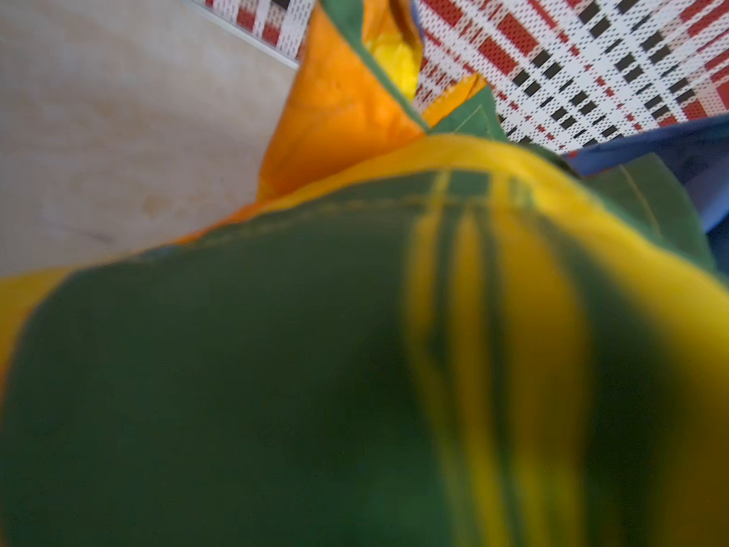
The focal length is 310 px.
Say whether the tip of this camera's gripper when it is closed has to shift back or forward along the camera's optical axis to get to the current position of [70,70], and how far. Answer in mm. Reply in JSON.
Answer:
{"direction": "forward", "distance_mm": 154}

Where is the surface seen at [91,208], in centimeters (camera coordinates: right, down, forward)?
(-18.0, -4.1, 21.9)

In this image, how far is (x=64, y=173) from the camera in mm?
219

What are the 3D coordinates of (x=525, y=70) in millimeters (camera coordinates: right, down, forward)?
(245, -288, 442)

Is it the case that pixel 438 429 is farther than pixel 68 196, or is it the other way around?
pixel 68 196

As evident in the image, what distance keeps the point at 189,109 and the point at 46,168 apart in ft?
0.38

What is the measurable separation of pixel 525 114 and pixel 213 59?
1.542 feet

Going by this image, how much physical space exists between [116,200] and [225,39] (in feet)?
0.73

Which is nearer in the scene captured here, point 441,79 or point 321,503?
point 321,503

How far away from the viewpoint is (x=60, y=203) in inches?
8.33

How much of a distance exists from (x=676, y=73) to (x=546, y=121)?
18.4cm

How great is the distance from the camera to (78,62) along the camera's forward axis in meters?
0.25

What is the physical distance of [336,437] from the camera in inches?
2.30

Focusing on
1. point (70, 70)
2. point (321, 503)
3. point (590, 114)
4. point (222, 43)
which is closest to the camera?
point (321, 503)

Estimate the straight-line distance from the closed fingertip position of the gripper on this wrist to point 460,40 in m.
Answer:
0.49

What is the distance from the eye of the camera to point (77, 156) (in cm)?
22.7

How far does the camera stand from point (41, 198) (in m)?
0.21

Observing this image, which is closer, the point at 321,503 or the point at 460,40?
the point at 321,503

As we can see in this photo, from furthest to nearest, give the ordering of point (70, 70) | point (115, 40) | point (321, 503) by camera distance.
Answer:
1. point (115, 40)
2. point (70, 70)
3. point (321, 503)

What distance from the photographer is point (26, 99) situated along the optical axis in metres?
0.23

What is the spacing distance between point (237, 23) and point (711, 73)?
69.4cm

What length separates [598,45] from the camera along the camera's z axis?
406 millimetres

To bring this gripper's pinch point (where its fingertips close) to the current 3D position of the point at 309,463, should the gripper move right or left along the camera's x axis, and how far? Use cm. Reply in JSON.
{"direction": "left", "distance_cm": 1.7}

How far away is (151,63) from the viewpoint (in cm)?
28.6

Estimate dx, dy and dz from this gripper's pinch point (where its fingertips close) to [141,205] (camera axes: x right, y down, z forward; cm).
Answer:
(-16.7, -9.6, 14.1)

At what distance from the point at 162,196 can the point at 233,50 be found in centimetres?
19.9

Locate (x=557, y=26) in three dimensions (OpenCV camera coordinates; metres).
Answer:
(0.261, -0.312, 0.389)
